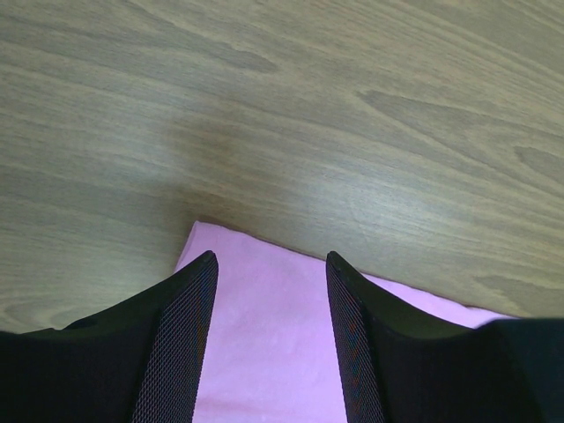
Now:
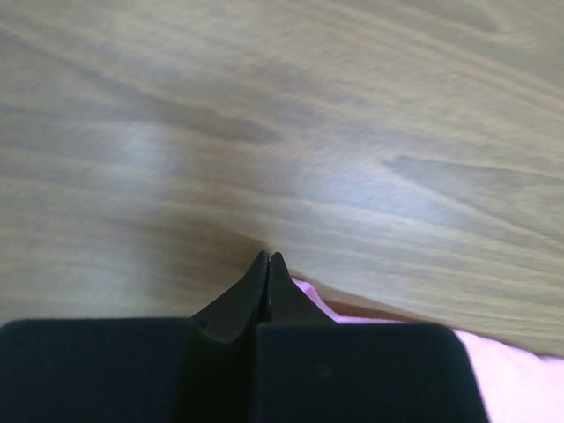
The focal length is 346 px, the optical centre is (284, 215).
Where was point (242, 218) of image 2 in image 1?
[247, 131]
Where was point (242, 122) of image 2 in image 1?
[249, 54]
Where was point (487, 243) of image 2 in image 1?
[445, 170]
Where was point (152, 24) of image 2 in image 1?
out of view
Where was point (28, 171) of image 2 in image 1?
[90, 80]
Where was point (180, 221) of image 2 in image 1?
[199, 129]
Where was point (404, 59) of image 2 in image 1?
[374, 14]
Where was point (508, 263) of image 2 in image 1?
[463, 190]
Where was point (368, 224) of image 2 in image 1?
[346, 144]
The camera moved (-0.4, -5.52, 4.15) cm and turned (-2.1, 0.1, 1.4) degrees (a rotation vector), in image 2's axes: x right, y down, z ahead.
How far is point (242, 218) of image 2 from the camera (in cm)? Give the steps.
In image 1: (247, 131)
Lens distortion: small
Without the rotation = (247, 131) rotated by (2.1, -0.1, -1.4) degrees = (244, 118)
Disparity in y = 118 − 218 = -100 px
Pixels from centre = 118 − 215 = -97 px
Depth = (focal length × move down − pixels from centre × move ahead) / disparity = (346 × (-5.52) − (-97) × 4.15) / (-100) = (-1909.92 − (-402.55)) / (-100) = -1507.37 / (-100) = 15.1 cm
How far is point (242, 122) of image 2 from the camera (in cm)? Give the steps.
In image 1: (249, 54)
Lens distortion: small
Without the rotation = (249, 54) rotated by (2.1, -0.1, -1.4) degrees = (244, 39)
Disparity in y = 39 − 122 = -83 px
Pixels from centre = 39 − 215 = -176 px
Depth = (focal length × move down − pixels from centre × move ahead) / disparity = (346 × (-5.52) − (-176) × 4.15) / (-83) = (-1909.92 − (-730.4)) / (-83) = -1179.52 / (-83) = 14.2 cm
